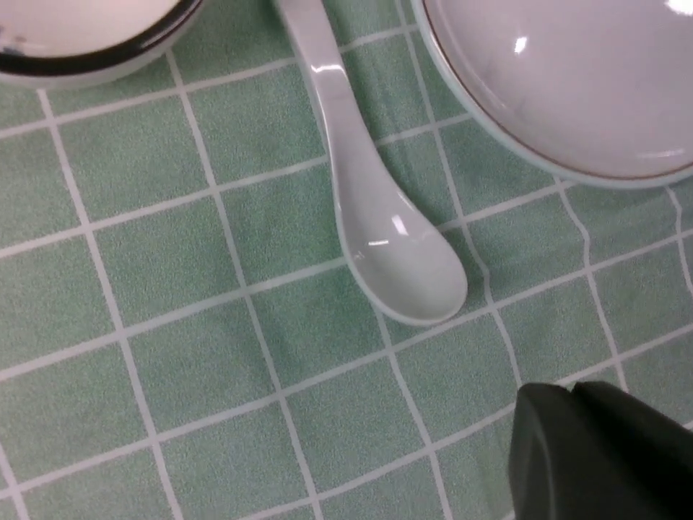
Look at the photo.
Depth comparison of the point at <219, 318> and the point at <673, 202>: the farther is the point at <673, 202>.
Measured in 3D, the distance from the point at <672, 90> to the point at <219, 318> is 22cm.
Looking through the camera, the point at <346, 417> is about 25cm away.
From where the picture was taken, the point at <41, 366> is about 22cm away.
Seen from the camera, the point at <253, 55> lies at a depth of 25cm.
